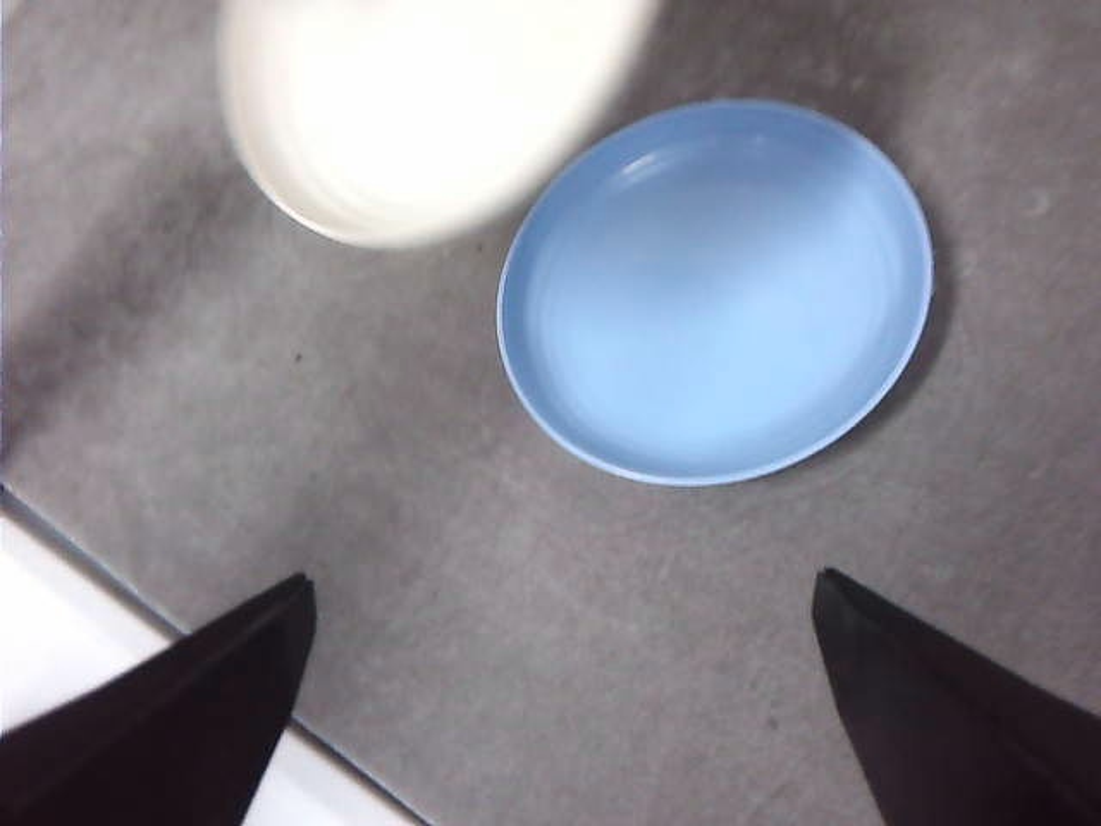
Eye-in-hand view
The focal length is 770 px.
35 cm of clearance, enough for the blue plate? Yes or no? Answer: yes
